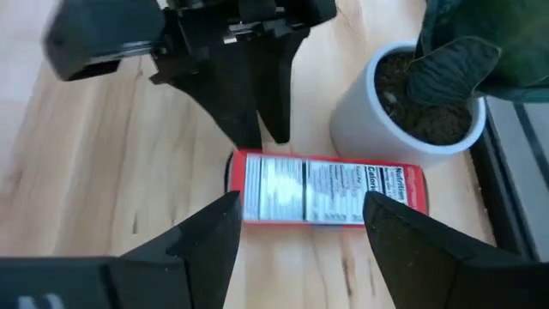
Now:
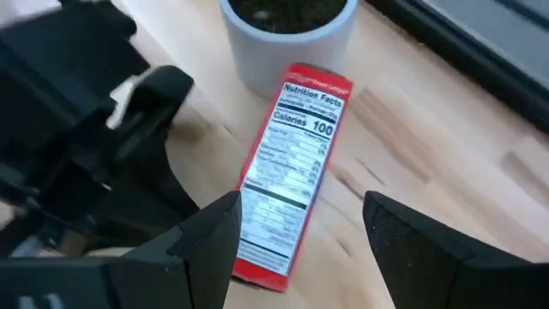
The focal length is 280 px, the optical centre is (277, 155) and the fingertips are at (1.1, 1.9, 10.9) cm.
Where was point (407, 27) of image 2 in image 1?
[484, 187]
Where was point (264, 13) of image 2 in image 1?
[393, 98]
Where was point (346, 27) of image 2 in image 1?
[441, 157]
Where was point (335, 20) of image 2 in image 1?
[440, 147]
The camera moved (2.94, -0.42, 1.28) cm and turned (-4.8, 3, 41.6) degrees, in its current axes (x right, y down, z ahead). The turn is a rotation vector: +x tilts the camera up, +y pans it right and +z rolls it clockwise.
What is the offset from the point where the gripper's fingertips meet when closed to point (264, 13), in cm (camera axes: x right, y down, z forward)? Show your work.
Match in image 1: (393, 98)
Lens distortion: small
With the camera's turn undone = (393, 98) rotated by (4.8, -3, -41.6) degrees = (305, 17)
Parallax in x = 305 - 264 = 41 px
Pixels from centre = 305 - 277 = 28 px
Depth = (focal length * move right - pixels from centre * move ahead) / parallax = (280 * 2.94 - 28 * 1.28) / 41 = (823.2 - 35.84) / 41 = 787.36 / 41 = 19.2 cm
Right of the camera: about -0.9 cm
Down from the camera: about -9.9 cm
From the fingertips = (right, down, depth) - fingertips = (-0.9, -9.9, 19.2) - (1.1, 1.9, 10.9) = (-2.0, -11.8, 8.3) cm
Between the fingers? no
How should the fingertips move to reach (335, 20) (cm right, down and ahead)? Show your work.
Match in image 1: (440, 147)
Lens distortion: small
With the camera's turn undone = (440, 147) rotated by (4.8, -3, -41.6) degrees = (372, 25)
Parallax in x = 372 - 335 = 37 px
Pixels from centre = 372 - 277 = 95 px
Depth = (focal length * move right - pixels from centre * move ahead) / parallax = (280 * 2.94 - 95 * 1.28) / 37 = (823.2 - 121.6) / 37 = 701.6 / 37 = 19.0 cm
Right of the camera = (x - centre x) * depth / focal length = (335 - 277) * 19.0 / 280 = 3.9 cm
Down from the camera = (y - centre y) * depth / focal length = (20 - 155) * 19.0 / 280 = -9.2 cm
From the fingertips = (right, down, depth) - fingertips = (3.9, -9.2, 19.0) - (1.1, 1.9, 10.9) = (2.8, -11.1, 8.1) cm
Between the fingers? no
